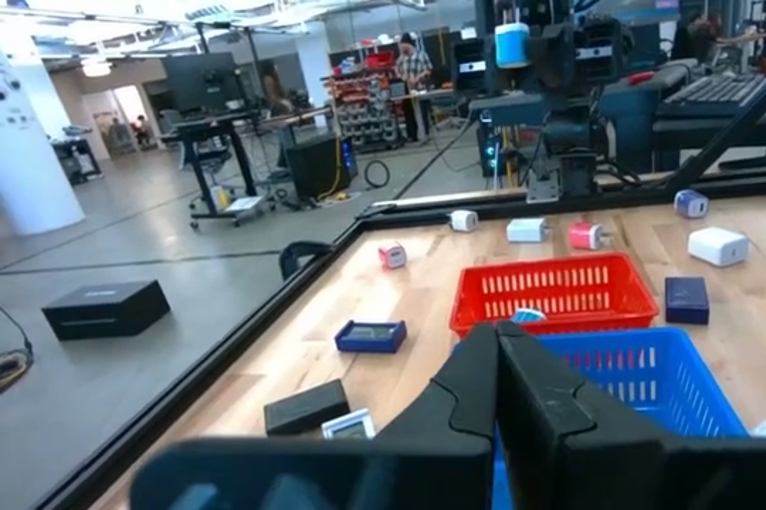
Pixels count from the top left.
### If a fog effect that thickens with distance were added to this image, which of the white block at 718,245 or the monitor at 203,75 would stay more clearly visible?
the white block

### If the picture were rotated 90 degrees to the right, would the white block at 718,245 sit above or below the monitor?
below

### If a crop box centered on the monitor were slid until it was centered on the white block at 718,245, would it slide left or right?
right

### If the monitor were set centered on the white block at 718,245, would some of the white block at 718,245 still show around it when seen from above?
no

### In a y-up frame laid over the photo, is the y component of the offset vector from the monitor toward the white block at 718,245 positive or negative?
negative

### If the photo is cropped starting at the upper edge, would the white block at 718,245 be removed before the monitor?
no

